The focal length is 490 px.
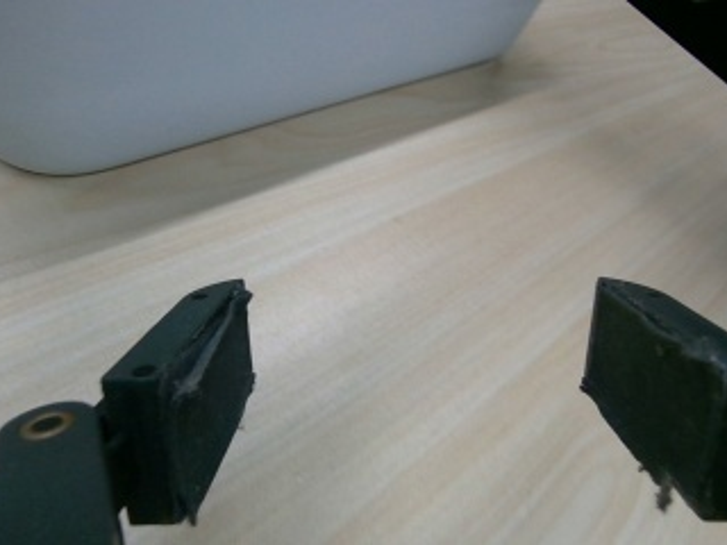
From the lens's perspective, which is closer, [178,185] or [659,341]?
[659,341]

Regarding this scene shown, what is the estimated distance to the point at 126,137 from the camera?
16.6 cm

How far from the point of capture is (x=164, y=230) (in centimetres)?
17.5

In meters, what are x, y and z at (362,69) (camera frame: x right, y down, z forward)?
(0.000, -0.091, 0.221)

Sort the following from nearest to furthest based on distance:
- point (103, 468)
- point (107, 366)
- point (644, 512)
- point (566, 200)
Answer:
point (103, 468) → point (107, 366) → point (644, 512) → point (566, 200)

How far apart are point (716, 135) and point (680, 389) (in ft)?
1.32

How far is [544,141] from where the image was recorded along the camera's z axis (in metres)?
0.29

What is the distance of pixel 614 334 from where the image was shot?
87mm

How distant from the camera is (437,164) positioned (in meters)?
0.24

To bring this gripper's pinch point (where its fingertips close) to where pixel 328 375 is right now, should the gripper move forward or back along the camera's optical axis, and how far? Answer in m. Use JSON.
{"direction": "forward", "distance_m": 0.051}

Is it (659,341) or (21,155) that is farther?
(21,155)

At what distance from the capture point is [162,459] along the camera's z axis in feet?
0.22

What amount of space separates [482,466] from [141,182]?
0.16m

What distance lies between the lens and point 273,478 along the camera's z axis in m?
0.14

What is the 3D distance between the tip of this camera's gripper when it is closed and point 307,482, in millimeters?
69

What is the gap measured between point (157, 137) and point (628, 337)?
0.16 metres

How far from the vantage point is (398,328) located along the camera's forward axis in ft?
0.60

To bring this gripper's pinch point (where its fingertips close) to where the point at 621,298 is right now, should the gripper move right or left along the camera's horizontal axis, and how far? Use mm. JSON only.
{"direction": "right", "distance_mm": 32}

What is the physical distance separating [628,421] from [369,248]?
0.13 meters

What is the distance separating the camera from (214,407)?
0.261ft

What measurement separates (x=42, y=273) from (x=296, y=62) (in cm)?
11.4

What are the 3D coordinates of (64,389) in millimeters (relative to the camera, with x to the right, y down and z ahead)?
(-82, 32, 138)

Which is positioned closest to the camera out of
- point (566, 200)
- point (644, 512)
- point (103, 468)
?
point (103, 468)

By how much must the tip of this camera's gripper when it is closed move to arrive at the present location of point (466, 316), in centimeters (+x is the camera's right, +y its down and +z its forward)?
(2.7, 1.0, 8.3)

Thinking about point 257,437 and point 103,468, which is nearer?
point 103,468

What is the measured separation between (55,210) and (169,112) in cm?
4.9

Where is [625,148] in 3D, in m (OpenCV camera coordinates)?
(0.171, -0.081, 0.314)
